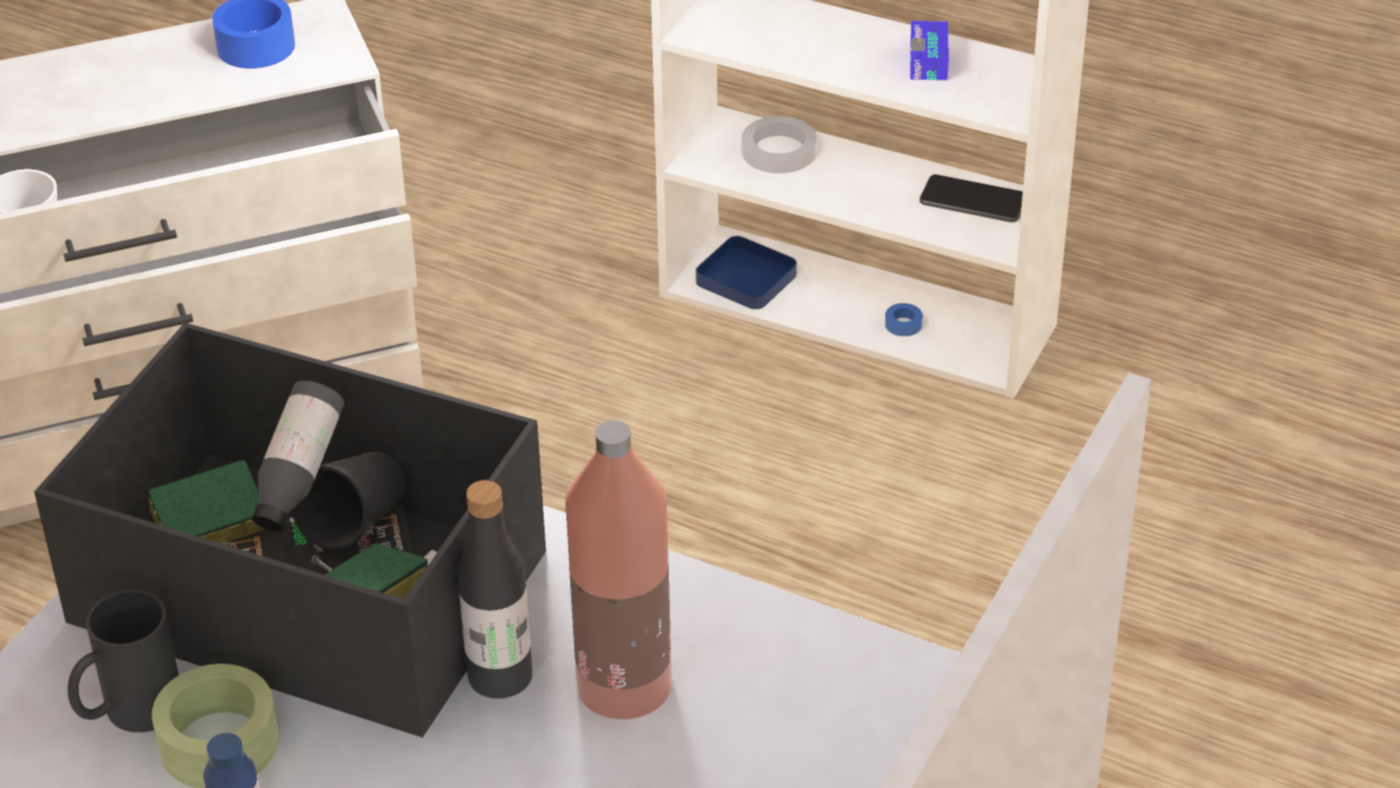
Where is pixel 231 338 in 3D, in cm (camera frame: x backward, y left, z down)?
(-255.2, 45.2, -5.4)

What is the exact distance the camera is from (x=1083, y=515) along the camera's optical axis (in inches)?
82.18

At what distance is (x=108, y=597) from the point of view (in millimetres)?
2369

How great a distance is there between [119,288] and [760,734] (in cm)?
124.0

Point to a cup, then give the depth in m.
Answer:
[348,499], 2.557 m

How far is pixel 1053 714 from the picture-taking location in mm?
2213

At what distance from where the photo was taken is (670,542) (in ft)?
11.72

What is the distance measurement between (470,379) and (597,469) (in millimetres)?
1609

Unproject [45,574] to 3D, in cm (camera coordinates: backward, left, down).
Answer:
(-353.9, 87.5, 24.1)

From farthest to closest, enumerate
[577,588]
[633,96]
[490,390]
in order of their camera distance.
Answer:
[633,96]
[490,390]
[577,588]

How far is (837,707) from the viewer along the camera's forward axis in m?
2.41

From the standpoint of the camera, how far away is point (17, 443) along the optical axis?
339.1 cm

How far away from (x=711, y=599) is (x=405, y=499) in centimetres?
32.4

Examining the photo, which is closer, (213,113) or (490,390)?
(213,113)

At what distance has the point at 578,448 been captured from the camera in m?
3.72

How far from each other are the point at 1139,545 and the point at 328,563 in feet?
4.63

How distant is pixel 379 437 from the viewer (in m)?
2.55

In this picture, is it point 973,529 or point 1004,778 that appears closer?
point 1004,778
